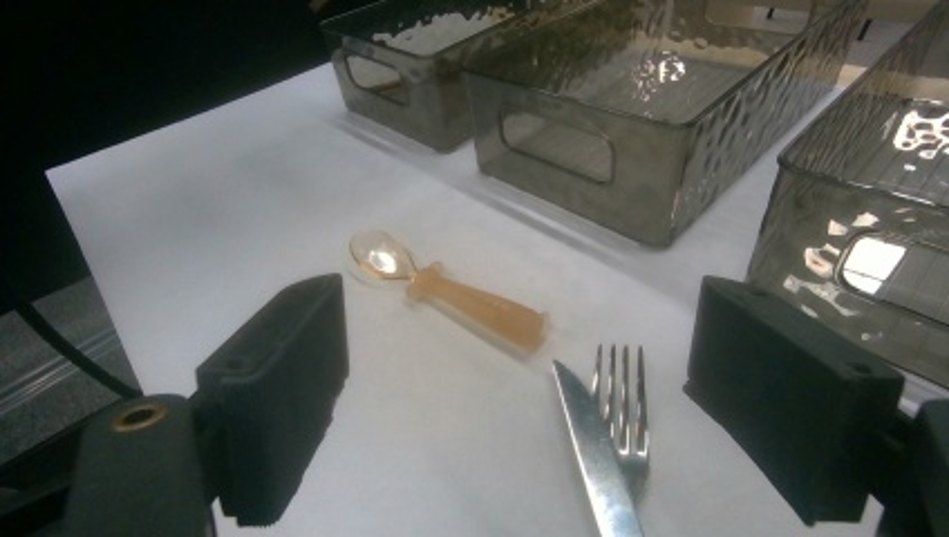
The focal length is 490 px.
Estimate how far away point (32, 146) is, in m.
1.018
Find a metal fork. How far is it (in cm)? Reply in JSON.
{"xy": [630, 432], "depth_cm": 19.7}
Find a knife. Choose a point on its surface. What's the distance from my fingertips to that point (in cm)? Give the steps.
Where the fingertips would meet: pixel (512, 306), depth ≈ 11.2 cm
Knife: pixel (612, 500), depth ≈ 17.6 cm
Ahead = object depth - fingertip depth = 17.6 - 11.2 = 6.4 cm
Right of the fingertips ≈ 4.2 cm
Down from the fingertips ≈ 7.5 cm
Total distance = √(ahead² + right² + down²) = √(6.4² + 4.2² + 7.5²) = 10.7 cm
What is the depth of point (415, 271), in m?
0.286
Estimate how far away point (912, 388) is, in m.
0.194
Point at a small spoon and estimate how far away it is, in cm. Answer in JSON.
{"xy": [502, 318], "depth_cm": 24.0}
